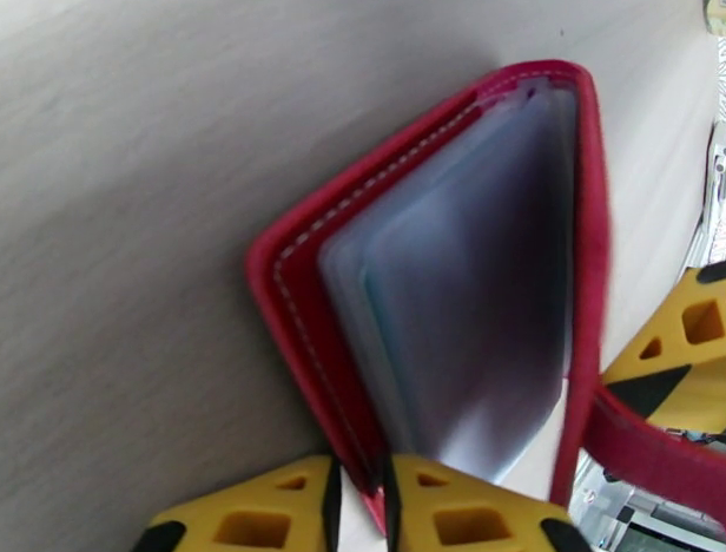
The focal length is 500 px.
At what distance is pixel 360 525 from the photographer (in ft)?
0.356

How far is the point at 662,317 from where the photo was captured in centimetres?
9.6

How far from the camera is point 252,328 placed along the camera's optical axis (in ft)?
0.235

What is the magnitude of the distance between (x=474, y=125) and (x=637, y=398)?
6.9 cm

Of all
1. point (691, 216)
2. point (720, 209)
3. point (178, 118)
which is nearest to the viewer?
point (178, 118)

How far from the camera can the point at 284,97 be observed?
64 mm

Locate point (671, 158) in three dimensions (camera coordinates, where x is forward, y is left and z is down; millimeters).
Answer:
(254, -192, -69)

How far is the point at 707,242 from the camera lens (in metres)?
0.468

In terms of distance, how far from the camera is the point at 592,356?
0.080m

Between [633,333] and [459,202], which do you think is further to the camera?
[633,333]

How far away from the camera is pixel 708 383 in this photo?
0.089 m

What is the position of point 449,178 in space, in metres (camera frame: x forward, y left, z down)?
(0.074, -0.013, -0.015)

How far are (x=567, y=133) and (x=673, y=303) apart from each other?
4.6 centimetres

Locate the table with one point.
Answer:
[94, 185]

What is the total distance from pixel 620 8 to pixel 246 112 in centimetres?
16.7

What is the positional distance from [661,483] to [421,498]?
5.0cm

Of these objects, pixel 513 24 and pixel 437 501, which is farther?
pixel 513 24

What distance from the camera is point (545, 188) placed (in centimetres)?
9.5
